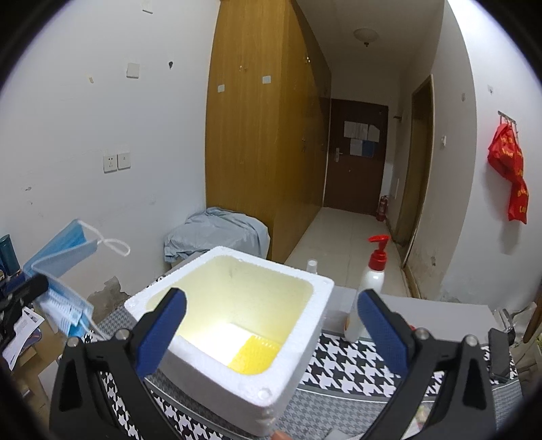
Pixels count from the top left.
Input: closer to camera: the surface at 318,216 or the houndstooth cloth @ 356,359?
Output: That's the houndstooth cloth @ 356,359.
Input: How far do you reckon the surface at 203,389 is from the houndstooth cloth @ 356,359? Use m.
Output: Around 0.262 metres, point to point.
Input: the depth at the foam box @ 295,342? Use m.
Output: 0.154 metres, roughly.
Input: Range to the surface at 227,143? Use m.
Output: Roughly 1.375 metres from the viewpoint.
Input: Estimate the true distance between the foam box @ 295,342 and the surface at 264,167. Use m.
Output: roughly 1.294 metres
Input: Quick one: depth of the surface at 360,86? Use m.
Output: I'd estimate 2.749 metres.
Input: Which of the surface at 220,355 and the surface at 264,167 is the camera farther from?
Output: The surface at 264,167, by depth.
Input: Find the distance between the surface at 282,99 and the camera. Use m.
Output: Roughly 1.175 metres from the viewpoint.
